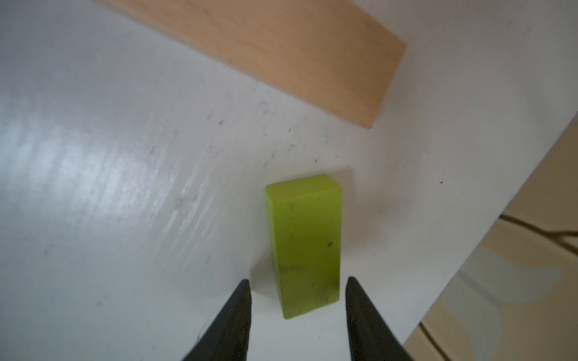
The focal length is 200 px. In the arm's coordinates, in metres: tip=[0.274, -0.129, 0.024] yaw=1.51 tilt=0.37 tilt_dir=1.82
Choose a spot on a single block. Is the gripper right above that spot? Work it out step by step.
Single block: pixel (305, 244)
Where the gripper would land: (293, 293)
Offset right in the picture ≈ 0.003 m
Offset up in the picture ≈ 0.028 m
Picture right, in the arm's axes = (cos(yaw), sin(yaw)) = (cos(1.51), sin(1.51)) = (0.061, 0.998)
Picture up, in the arm's axes = (-sin(yaw), cos(yaw)) = (-0.998, 0.061)
Move = offset right × picture right + offset up × picture up = 0.003 × (0.061, 0.998) + 0.028 × (-0.998, 0.061) = (-0.028, 0.005) m
New position = tip + move = (0.274, -0.129) + (-0.028, 0.005) = (0.246, -0.124) m
Distance to move = √((-0.028)² + 0.005²) = 0.028 m
Lined up (within 0.02 m)? 0.028 ≥ 0.02, so no
